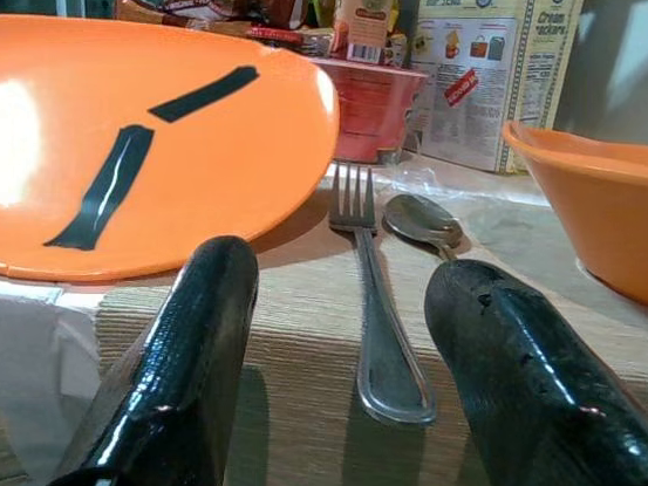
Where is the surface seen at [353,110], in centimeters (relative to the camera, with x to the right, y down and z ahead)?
(2.5, -11.6, 41.5)

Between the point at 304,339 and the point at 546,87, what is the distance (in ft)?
1.428

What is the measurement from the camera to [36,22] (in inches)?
9.91

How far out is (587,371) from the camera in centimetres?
6.5

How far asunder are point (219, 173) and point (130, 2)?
42.4 centimetres

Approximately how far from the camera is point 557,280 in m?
0.222

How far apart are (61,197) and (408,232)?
16.2 cm

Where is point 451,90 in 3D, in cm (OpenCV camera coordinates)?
(13.3, -15.9, 49.8)

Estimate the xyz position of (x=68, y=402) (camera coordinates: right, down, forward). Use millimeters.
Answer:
(-87, 55, 158)

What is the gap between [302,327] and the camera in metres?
0.152

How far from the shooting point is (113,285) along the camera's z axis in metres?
0.160

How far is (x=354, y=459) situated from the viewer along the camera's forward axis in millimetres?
165

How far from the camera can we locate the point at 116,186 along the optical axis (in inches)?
8.08

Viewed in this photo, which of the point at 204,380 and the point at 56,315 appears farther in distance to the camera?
the point at 56,315

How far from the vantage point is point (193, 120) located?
250 mm

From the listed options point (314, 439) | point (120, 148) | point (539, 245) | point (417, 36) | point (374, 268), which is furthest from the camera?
point (417, 36)

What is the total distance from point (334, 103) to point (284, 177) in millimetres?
57

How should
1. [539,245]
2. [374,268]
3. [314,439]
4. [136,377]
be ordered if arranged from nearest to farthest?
1. [136,377]
2. [314,439]
3. [374,268]
4. [539,245]

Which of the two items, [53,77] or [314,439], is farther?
[53,77]

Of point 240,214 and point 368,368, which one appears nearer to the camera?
point 368,368

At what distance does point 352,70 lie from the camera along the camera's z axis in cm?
39.8

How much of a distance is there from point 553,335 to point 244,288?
2.16 inches

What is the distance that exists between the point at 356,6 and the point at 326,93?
0.211m
